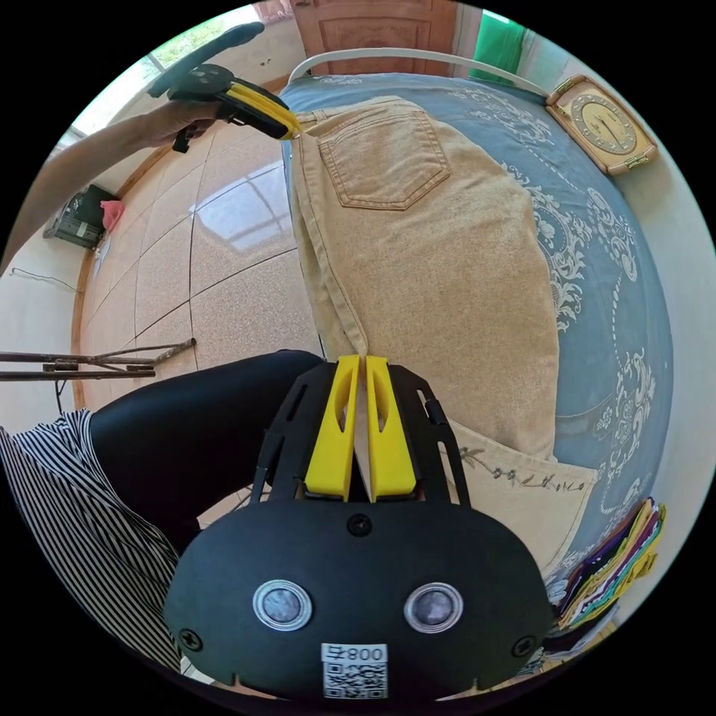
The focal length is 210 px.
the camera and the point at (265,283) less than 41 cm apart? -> No.
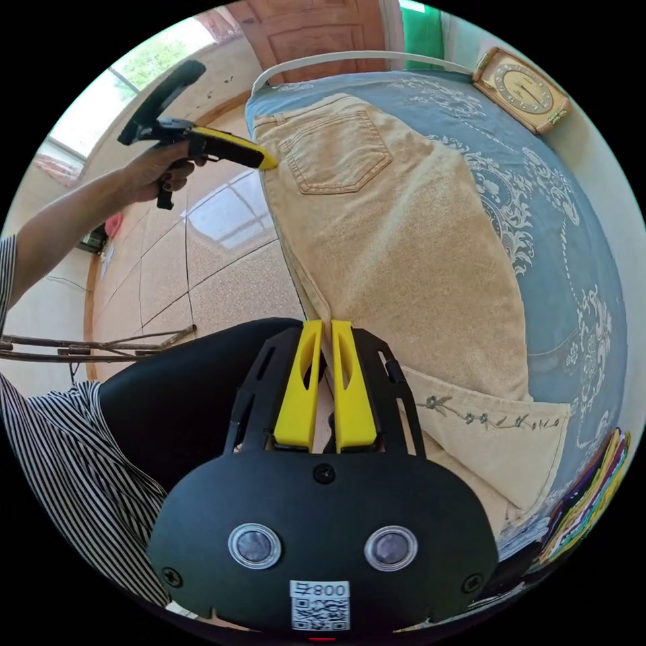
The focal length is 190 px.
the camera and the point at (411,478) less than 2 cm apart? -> No.
